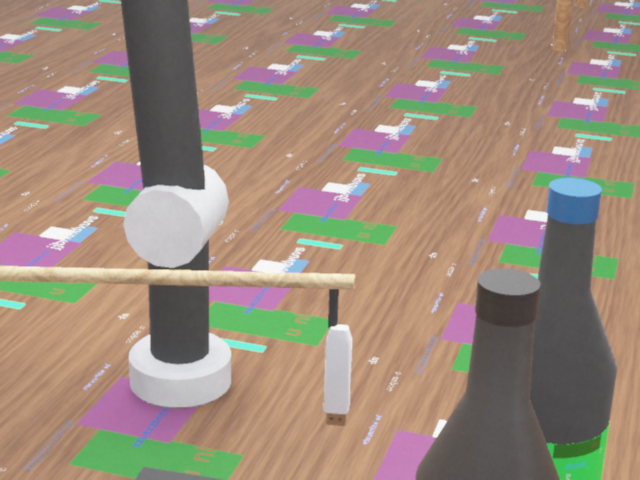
distance camera the plug at <337, 375>
I need it in m. Format: JSON
Answer:
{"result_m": 0.49}
Could you estimate how far the bottle at <571, 337> is from the camera? I need it in m. Format: JSON
Answer:
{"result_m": 0.72}
Which sits in front relative to the camera, the surface at <392, 74> or the surface at <308, 203>? Format: JSON
Answer:
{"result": "surface at <308, 203>"}
How far back is the surface at <270, 239> relative to the surface at <133, 350>, as seen by the camera? I need it in m. Format: JSON
Answer:
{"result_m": 0.32}
Does the surface at <122, 259> lie farther from the camera than the surface at <622, 87>? Format: JSON
Answer:
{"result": false}
Camera-to-surface at <533, 144> range? I need it in m. Format: JSON
Answer:
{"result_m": 1.71}
